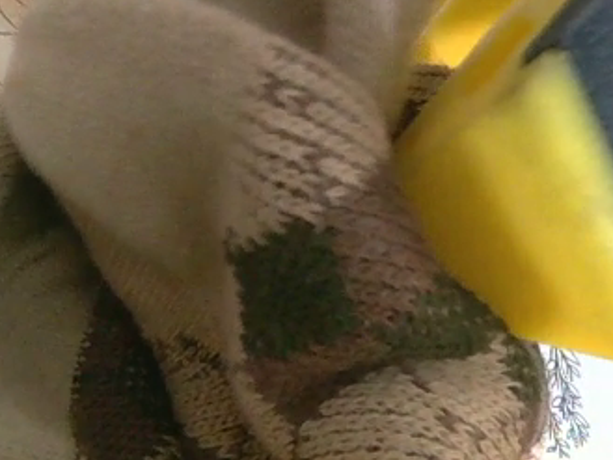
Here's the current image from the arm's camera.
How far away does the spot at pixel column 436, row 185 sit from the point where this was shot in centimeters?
6.8

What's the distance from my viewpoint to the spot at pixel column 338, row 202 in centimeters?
6.5

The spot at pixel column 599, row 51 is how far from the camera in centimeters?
5.5

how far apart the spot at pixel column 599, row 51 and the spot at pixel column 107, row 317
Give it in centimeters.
6.5

